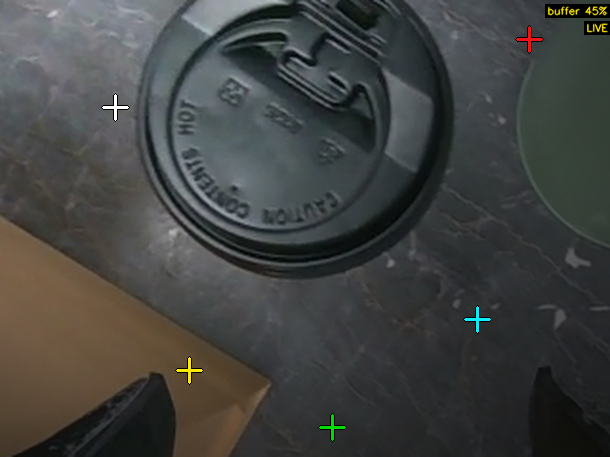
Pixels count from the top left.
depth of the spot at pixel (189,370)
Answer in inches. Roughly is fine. ~11 in
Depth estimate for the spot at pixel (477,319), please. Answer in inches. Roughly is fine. ~13 in
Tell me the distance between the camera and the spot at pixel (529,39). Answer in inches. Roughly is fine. ~14 in
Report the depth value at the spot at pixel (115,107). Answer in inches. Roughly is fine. ~14 in
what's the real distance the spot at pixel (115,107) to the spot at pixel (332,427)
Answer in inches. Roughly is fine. ~6 in
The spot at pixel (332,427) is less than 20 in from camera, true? Yep
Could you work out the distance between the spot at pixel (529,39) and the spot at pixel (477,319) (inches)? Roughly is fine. ~5 in
